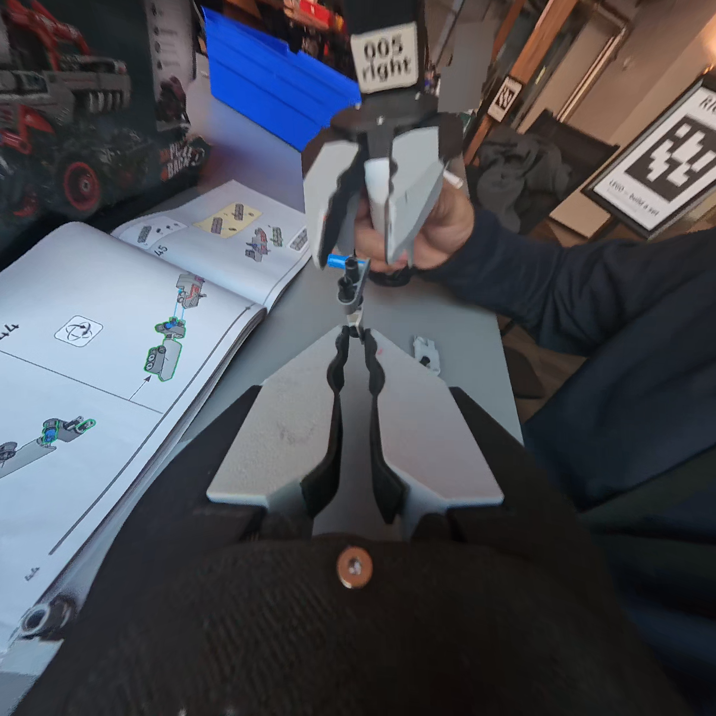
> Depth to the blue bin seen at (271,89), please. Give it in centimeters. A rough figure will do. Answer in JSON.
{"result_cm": 48}
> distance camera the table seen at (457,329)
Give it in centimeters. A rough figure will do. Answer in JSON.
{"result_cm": 33}
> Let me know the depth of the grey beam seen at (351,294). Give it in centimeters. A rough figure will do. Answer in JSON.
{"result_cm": 11}
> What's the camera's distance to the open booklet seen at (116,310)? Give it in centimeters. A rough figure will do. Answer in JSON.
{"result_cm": 17}
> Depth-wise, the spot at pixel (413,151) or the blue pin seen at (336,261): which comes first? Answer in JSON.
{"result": "blue pin seen at (336,261)"}
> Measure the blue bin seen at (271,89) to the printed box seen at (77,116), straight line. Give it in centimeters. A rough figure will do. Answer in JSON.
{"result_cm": 41}
